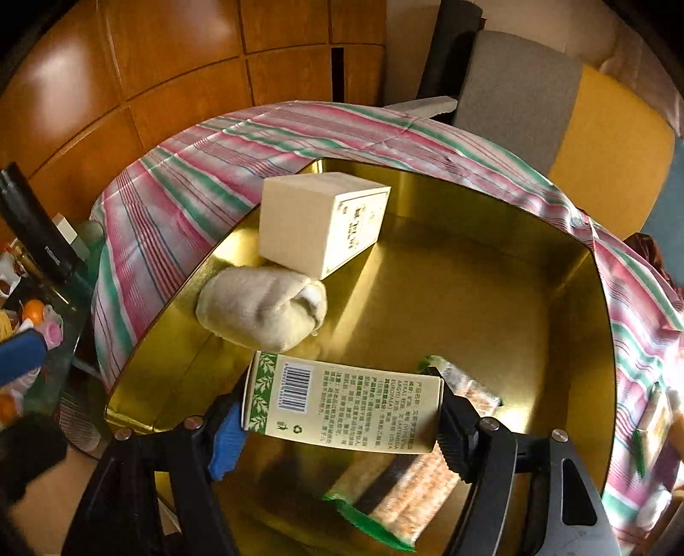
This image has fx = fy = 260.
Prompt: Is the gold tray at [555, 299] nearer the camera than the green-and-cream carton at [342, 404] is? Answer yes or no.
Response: No

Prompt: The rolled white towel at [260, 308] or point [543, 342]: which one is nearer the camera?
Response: The rolled white towel at [260, 308]

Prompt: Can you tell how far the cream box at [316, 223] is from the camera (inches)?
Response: About 5.3 inches

